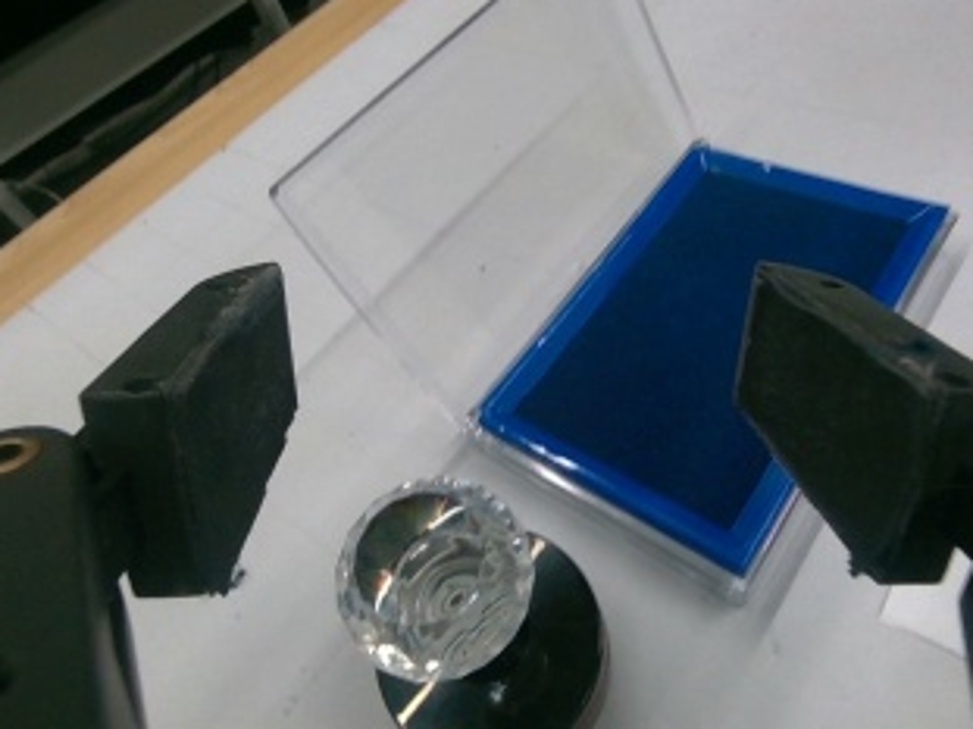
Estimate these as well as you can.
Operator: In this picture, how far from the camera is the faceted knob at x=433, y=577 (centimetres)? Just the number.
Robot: 11.3
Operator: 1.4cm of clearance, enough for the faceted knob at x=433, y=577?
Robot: No
